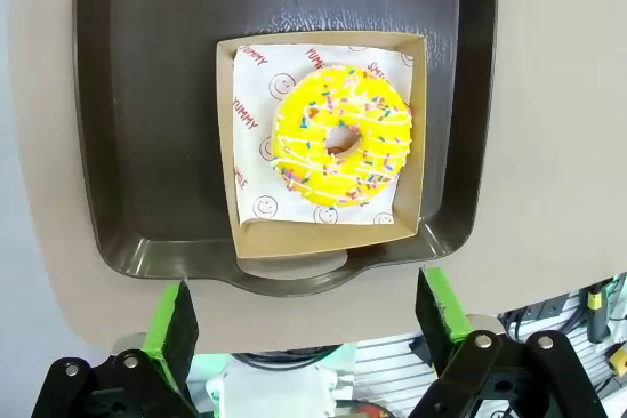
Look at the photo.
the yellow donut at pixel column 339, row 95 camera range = 10.0 in
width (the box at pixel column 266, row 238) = 5.4 in
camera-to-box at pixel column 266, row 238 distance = 11.3 in
